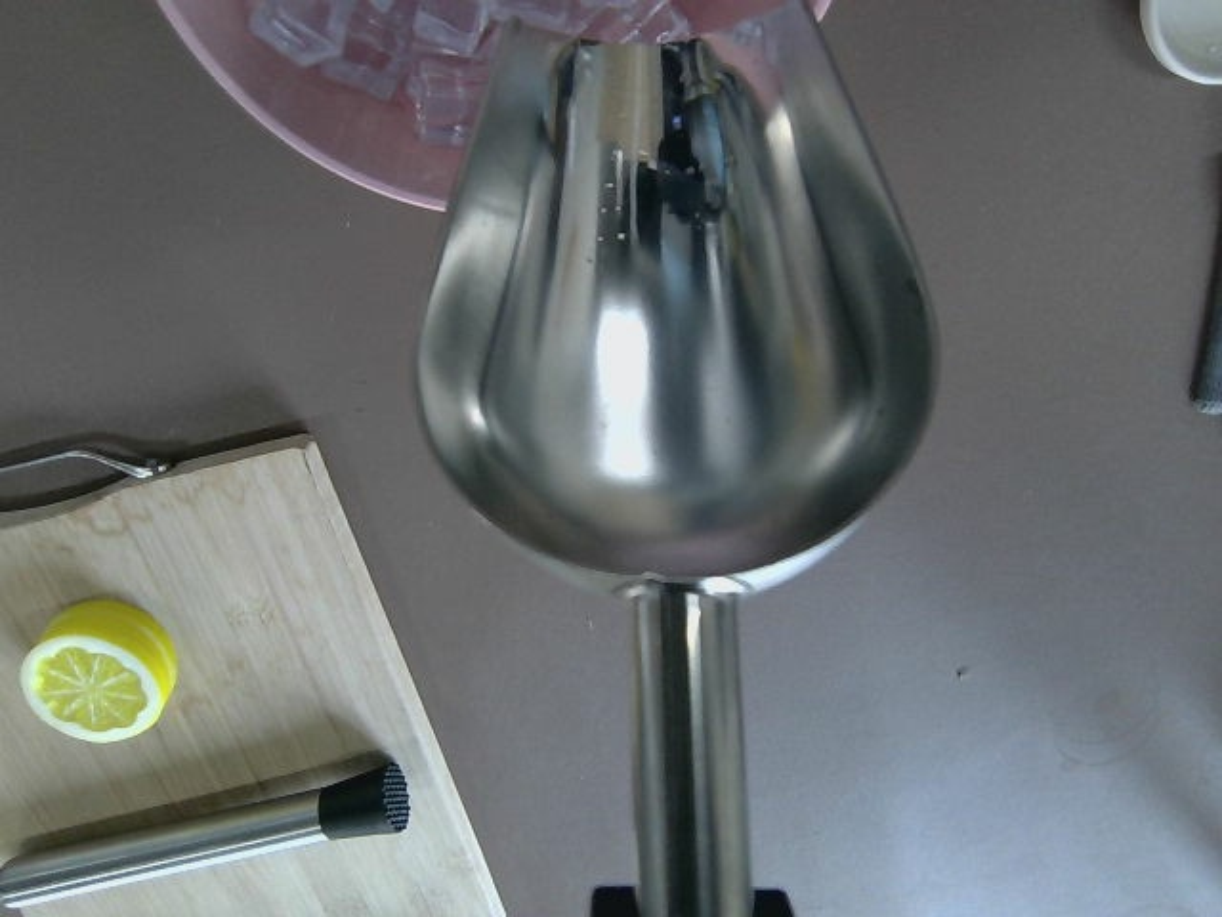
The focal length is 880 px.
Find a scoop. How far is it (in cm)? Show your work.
Location: (676, 342)
Endpoints: (458, 487), (913, 445)
Size in pixels = √((913 − 458)² + (487 − 445)²) = 457 px
Real size ≈ 6.7 cm
Depth = focal length × real size ÷ size in pixels = 880 × 6.7 ÷ 457 = 12.9 cm
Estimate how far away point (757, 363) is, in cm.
12.0
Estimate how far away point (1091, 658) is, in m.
0.456
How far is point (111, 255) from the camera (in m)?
0.346
